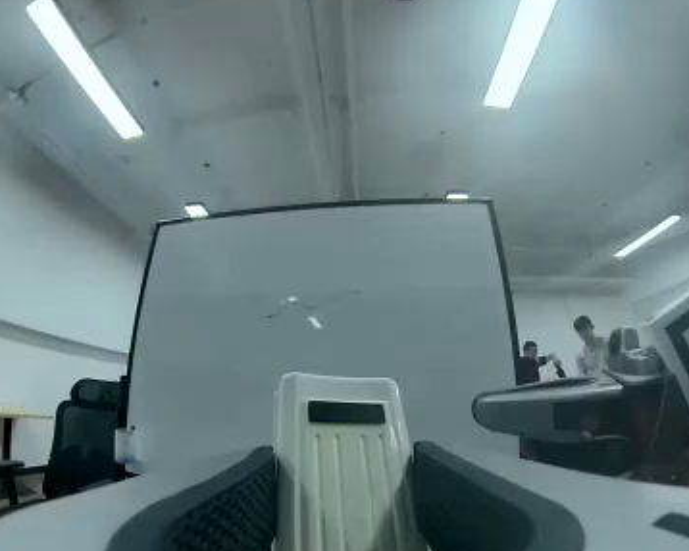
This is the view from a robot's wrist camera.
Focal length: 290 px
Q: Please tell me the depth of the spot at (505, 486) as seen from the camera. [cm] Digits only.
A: 5.3
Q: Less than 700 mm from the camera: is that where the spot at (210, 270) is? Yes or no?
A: no
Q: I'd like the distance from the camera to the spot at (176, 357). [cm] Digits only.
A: 82.1
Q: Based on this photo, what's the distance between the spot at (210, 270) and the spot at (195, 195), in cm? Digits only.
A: 316.8
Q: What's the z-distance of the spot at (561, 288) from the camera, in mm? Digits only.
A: 4741
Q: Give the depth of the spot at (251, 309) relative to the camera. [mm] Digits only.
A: 861
